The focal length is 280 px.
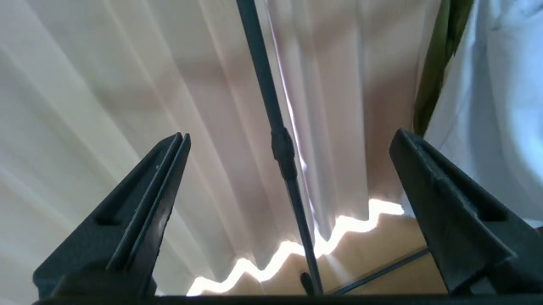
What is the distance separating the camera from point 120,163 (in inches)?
26.55

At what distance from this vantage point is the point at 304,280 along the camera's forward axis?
1.05 metres

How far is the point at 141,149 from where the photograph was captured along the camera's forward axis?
64.6 centimetres

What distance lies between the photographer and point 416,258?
1.05 m

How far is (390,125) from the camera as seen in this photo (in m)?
0.89

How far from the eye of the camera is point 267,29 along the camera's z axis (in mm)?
561

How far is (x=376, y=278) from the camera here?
3.391 feet

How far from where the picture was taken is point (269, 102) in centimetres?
38.7

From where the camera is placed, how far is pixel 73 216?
70.4cm
